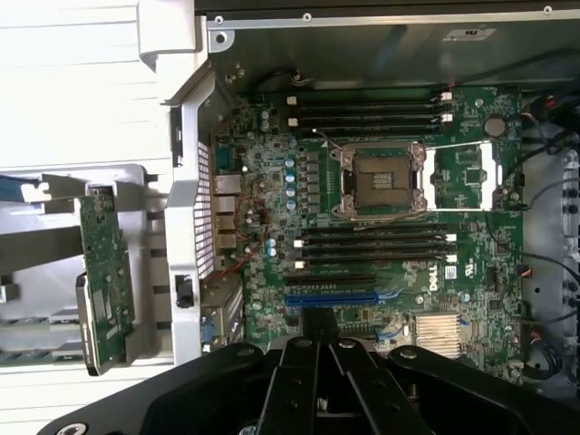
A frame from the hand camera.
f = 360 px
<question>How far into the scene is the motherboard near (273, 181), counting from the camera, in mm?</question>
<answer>around 358 millimeters</answer>
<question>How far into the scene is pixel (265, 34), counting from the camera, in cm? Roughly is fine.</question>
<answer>around 22 centimeters</answer>
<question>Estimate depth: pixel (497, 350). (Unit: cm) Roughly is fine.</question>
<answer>around 36 centimeters</answer>
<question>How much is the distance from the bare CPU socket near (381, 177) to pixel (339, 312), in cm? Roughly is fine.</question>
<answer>around 14 centimeters</answer>
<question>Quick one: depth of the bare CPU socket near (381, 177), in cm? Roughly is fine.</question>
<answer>around 36 centimeters</answer>
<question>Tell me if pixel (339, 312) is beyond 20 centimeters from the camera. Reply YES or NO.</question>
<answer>YES</answer>
